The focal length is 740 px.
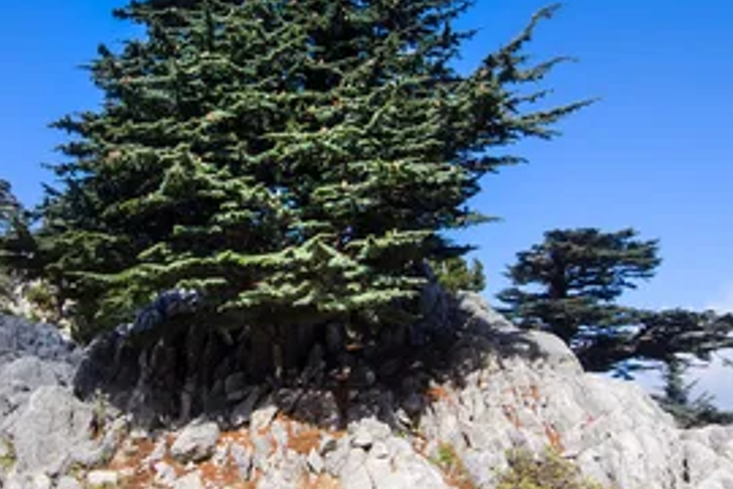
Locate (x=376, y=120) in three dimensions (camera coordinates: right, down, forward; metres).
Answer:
(0.11, -2.64, 16.04)

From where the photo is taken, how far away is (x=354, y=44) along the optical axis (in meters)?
19.7

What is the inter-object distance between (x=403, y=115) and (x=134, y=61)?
284 inches

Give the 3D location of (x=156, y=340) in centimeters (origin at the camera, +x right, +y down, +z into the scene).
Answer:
(-616, 279, 2070)

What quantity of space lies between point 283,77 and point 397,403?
8714 millimetres

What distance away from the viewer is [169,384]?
20.0 metres

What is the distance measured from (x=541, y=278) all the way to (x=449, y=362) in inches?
651

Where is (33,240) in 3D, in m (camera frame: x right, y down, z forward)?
(-8.69, -0.13, 18.12)

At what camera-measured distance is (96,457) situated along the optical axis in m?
17.4

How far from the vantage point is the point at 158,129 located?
1647 centimetres

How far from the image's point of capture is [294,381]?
62.1 feet

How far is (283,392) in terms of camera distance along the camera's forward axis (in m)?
18.6

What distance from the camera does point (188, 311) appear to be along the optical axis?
65.7 ft

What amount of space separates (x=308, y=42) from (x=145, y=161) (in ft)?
19.0

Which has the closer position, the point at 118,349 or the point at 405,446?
the point at 405,446

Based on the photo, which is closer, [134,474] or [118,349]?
[134,474]

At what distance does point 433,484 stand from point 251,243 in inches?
262

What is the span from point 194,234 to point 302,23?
613 cm

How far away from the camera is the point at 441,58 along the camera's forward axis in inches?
806

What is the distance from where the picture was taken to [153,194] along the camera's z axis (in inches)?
623
